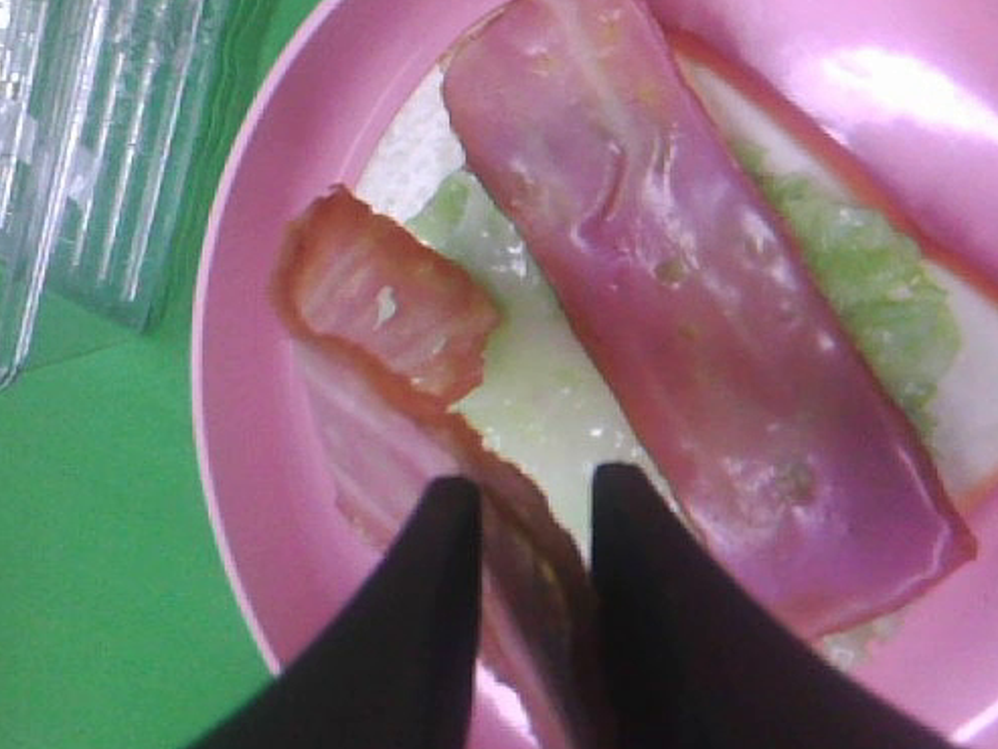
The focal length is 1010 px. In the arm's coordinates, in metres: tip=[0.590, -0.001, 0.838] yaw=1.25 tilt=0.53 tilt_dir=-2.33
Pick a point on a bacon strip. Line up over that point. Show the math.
Bacon strip: at (796, 470)
Spot straight below the gripper: (690, 405)
Offset right in the picture ≈ 0.019 m
Offset up in the picture ≈ -0.009 m
Picture right, in the arm's axes = (cos(yaw), sin(yaw)) = (cos(1.25), sin(1.25)) = (0.315, 0.949)
Picture up, in the arm's axes = (-sin(yaw), cos(yaw)) = (-0.949, 0.315)
Move = offset right · picture right + offset up · picture up = 0.019 · (0.315, 0.949) + (-0.009) · (-0.949, 0.315) = (0.015, 0.015) m
Target = tip + move = (0.590, -0.001) + (0.015, 0.015) = (0.605, 0.014) m
Distance to move = √(0.015² + 0.015²) = 0.021 m
Lined up before the move (within 0.02 m)? 0.021 ≥ 0.02, so no
